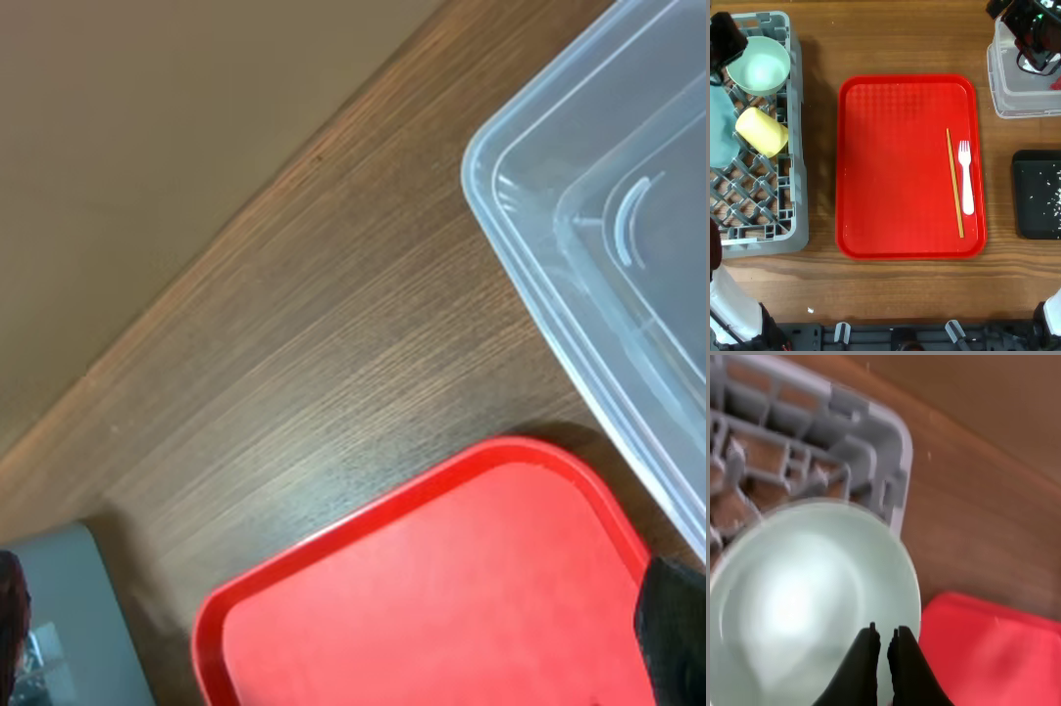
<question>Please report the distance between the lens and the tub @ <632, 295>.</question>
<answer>28.0 cm</answer>
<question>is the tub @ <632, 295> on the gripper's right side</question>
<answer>yes</answer>
